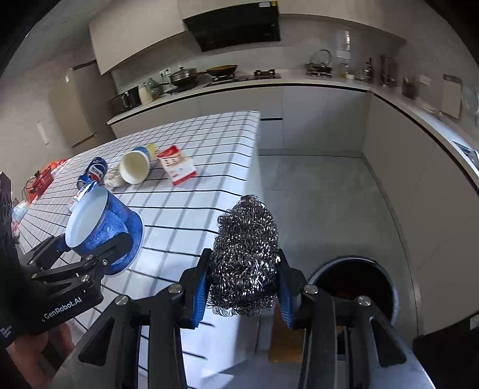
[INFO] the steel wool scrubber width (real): 1.5 in
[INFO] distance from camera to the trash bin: 15.9 in
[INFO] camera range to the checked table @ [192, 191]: 11.6 in
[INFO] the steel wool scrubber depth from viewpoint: 3.8 in
